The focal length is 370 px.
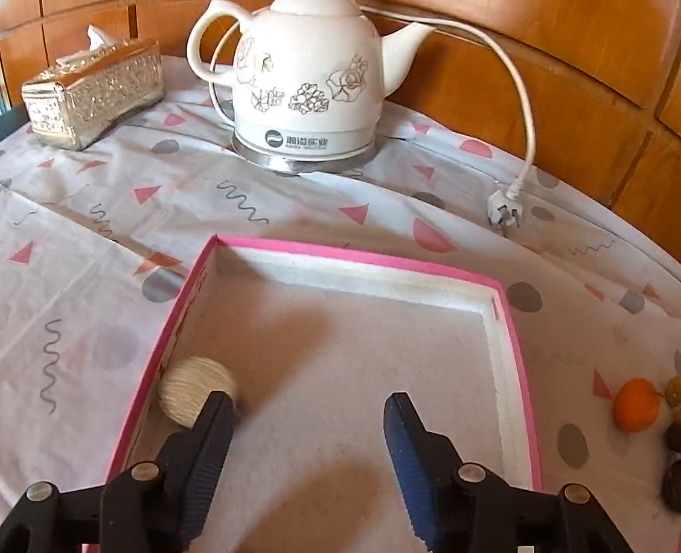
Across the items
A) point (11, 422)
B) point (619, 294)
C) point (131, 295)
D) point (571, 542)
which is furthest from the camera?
point (619, 294)

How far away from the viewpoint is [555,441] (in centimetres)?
18.3

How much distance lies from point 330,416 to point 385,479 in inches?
1.67

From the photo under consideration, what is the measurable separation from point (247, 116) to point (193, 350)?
0.750 feet

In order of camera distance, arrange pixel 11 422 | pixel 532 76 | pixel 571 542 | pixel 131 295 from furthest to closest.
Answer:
pixel 532 76, pixel 131 295, pixel 11 422, pixel 571 542

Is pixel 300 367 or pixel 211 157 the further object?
pixel 211 157

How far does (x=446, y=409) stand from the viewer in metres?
0.188

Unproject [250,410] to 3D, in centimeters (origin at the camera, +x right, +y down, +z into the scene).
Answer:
(-4.4, 6.6, 17.2)

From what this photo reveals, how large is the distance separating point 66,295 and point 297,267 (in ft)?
0.541

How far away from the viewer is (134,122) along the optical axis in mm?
387

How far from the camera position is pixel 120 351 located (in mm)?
186

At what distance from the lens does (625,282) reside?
30.9 cm

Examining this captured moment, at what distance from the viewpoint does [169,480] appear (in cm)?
6.4

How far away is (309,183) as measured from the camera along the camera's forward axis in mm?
321

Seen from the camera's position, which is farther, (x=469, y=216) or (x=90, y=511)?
(x=469, y=216)

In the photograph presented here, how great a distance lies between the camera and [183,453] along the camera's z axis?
7.3 centimetres

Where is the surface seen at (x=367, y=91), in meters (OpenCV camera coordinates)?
(0.026, -0.165, 0.301)

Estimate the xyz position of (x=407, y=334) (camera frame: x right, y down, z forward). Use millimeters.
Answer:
(41, 34, 219)

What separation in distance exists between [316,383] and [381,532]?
8.4 centimetres

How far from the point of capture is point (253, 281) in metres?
0.230

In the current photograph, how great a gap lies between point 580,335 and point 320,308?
206 mm

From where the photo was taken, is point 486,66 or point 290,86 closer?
point 290,86

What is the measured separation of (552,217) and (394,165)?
0.601 feet
